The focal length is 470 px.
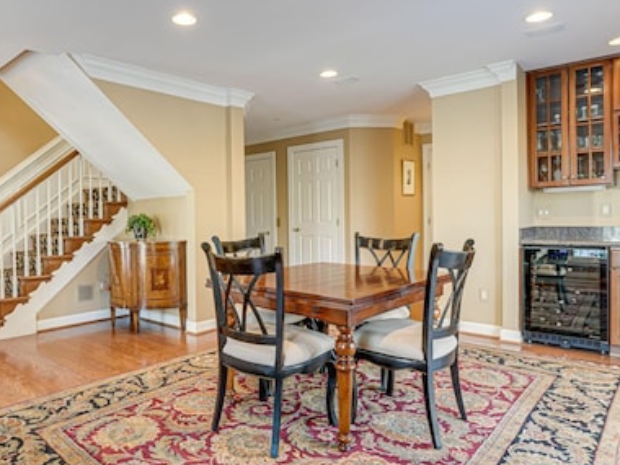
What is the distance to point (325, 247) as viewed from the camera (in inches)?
262

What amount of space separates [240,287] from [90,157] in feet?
10.3

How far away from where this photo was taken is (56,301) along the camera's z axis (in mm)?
4581

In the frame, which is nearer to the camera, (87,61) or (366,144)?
(87,61)

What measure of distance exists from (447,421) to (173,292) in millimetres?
2771

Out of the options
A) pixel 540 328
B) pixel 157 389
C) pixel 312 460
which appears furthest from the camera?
pixel 540 328

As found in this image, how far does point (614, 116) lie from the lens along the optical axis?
415cm

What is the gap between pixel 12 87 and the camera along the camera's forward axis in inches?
160

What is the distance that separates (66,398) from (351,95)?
13.2 ft

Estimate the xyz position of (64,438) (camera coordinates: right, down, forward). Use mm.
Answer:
(-1249, 1040, 2255)

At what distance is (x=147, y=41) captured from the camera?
328cm

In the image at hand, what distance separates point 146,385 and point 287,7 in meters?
2.60

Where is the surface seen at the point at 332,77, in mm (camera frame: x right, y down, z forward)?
(184, -1480, 4483)

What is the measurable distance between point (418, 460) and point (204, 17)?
2777 millimetres

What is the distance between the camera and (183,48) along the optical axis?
3454 millimetres

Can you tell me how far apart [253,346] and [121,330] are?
2.79m

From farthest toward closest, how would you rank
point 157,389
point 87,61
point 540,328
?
point 540,328
point 87,61
point 157,389

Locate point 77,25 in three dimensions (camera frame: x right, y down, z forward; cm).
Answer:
(-155, -138, 291)

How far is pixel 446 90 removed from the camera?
183 inches

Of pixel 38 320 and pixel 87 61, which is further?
pixel 38 320

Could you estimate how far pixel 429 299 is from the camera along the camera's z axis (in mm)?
2294

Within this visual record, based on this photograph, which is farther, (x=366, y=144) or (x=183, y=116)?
(x=366, y=144)

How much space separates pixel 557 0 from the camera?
119 inches
